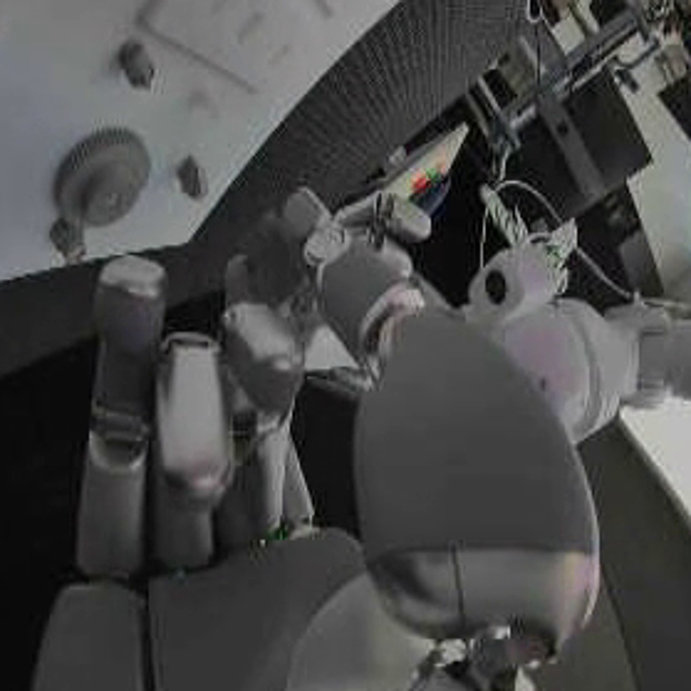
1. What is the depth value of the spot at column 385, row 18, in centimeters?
22.5
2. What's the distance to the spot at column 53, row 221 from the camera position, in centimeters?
15.1
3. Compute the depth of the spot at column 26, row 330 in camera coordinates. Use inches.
8.0
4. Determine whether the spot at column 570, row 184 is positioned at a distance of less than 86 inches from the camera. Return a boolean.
true
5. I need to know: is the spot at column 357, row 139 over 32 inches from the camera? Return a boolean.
false
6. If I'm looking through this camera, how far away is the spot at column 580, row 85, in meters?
0.874
